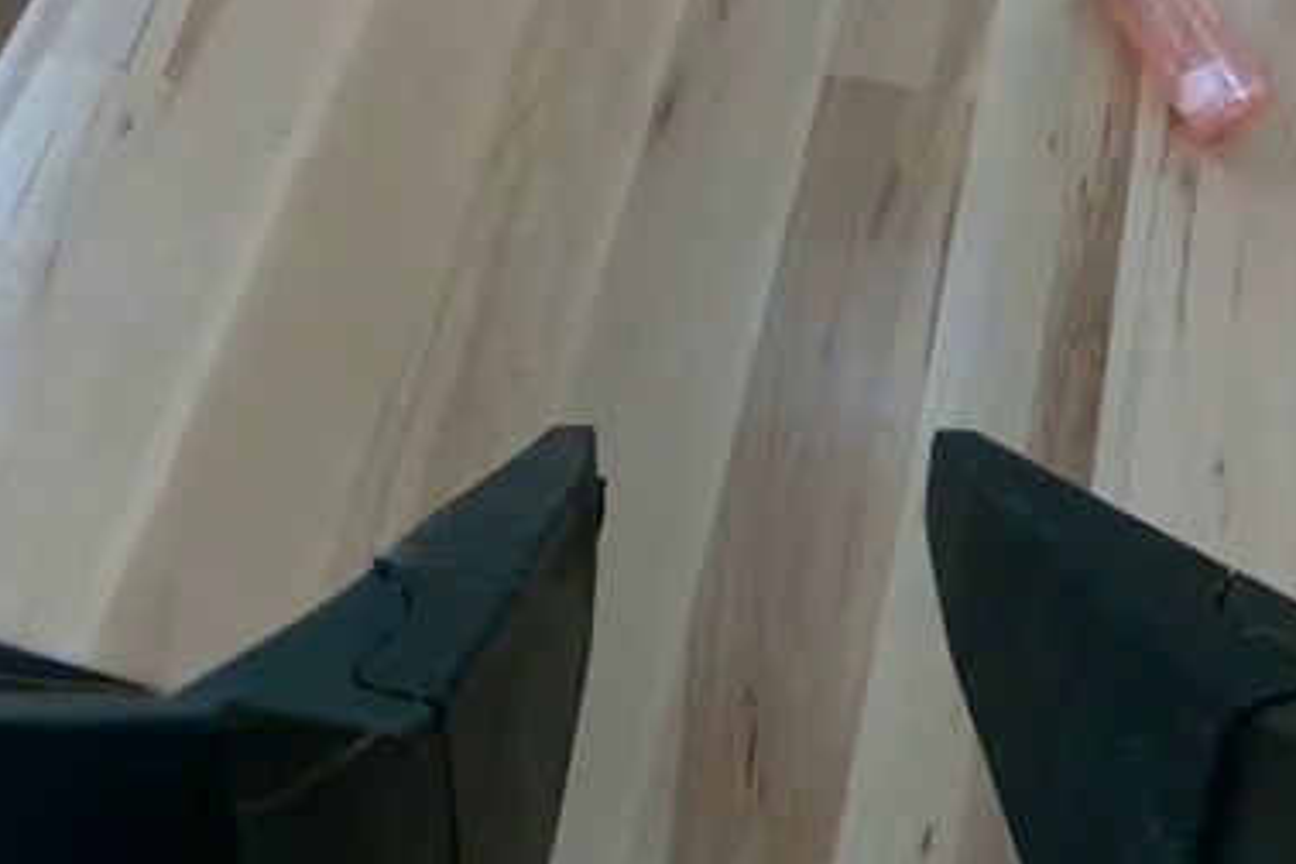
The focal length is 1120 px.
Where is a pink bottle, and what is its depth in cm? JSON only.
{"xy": [1174, 18], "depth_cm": 30.2}
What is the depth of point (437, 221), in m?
0.297
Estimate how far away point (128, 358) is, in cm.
28.3
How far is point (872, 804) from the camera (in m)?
0.242
